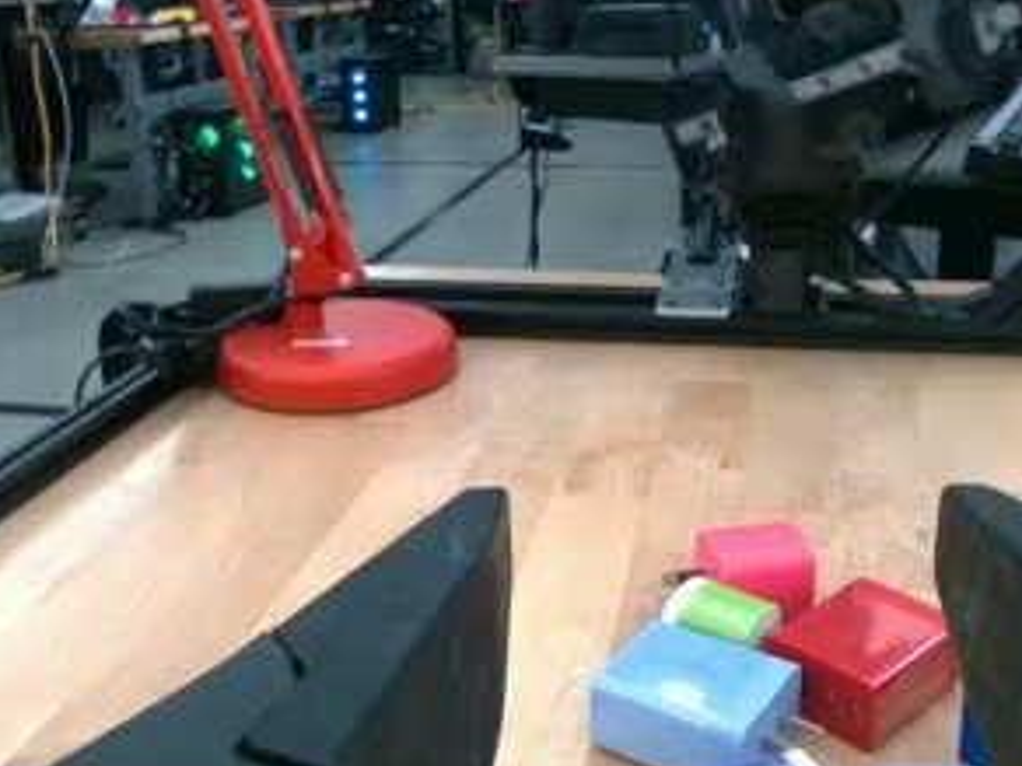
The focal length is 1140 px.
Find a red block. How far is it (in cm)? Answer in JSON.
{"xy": [866, 645], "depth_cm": 38.1}
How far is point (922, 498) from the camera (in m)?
0.55
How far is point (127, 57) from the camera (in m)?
4.57
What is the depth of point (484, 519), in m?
0.10
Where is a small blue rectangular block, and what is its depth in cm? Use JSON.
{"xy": [694, 697], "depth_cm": 35.5}
